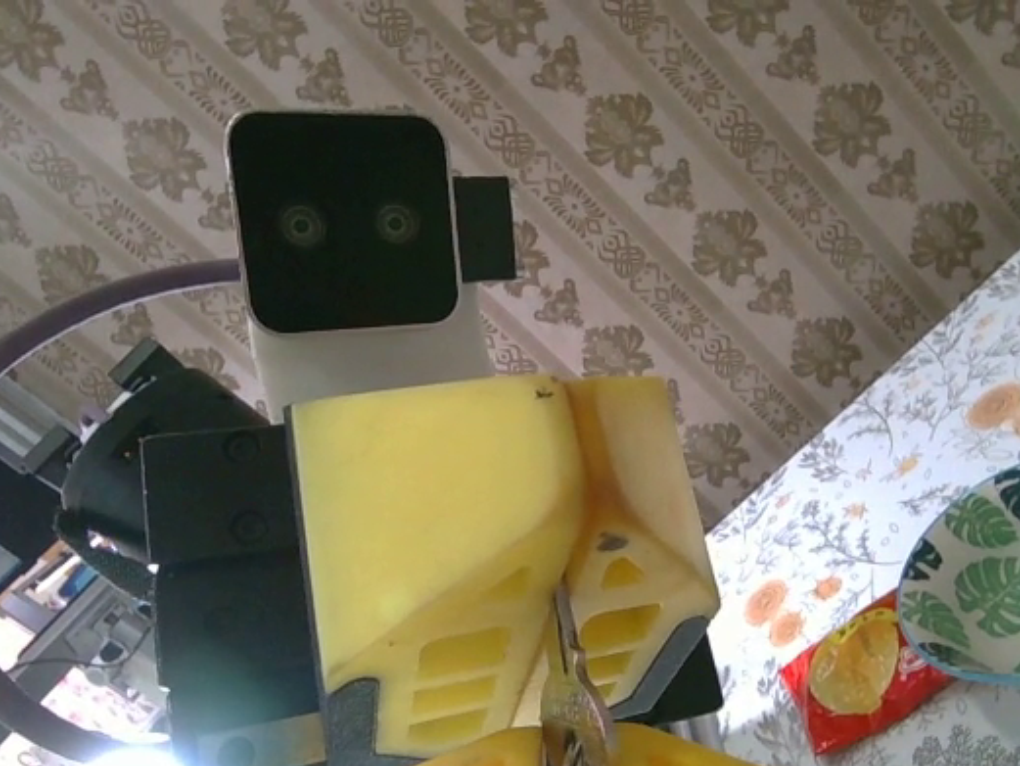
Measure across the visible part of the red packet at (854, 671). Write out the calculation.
Physical size ≈ 6.0 cm
Opposite edges: (830, 635), (890, 725)
Size in pixels = √((890 - 830)² + (725 - 635)²) = 108 px
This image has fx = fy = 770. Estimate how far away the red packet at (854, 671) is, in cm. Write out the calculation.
Distance from the camera = focal length · physical size / size in pixels = 770 · 6.0 / 108 = 42.8 cm
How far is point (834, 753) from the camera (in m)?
0.41
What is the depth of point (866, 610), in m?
0.44
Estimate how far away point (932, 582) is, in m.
0.38
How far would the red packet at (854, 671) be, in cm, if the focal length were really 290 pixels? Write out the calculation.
Distance from the camera = focal length · physical size / size in pixels = 290 · 6.0 / 108 = 16.1 cm
